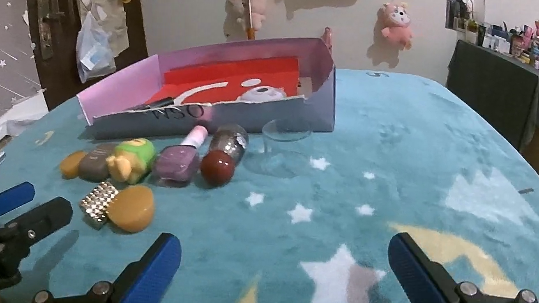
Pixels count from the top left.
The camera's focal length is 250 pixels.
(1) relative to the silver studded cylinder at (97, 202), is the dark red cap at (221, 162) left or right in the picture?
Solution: right
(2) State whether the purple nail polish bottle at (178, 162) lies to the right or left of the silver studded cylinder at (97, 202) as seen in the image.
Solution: right
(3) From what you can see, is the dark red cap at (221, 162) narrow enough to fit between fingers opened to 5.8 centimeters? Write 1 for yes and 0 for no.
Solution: 1
